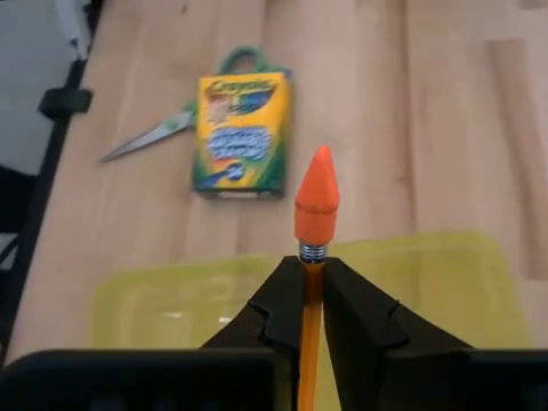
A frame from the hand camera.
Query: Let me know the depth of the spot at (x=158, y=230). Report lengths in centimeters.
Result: About 33.0 cm.
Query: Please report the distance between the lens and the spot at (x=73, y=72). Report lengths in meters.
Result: About 0.427 m.
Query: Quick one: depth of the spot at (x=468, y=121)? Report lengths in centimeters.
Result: About 30.4 cm.
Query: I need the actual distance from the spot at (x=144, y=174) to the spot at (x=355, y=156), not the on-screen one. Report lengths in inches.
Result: About 7.8 in.
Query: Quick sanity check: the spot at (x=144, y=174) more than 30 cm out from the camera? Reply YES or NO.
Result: YES.
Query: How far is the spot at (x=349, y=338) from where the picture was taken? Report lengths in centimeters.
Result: About 7.7 cm.
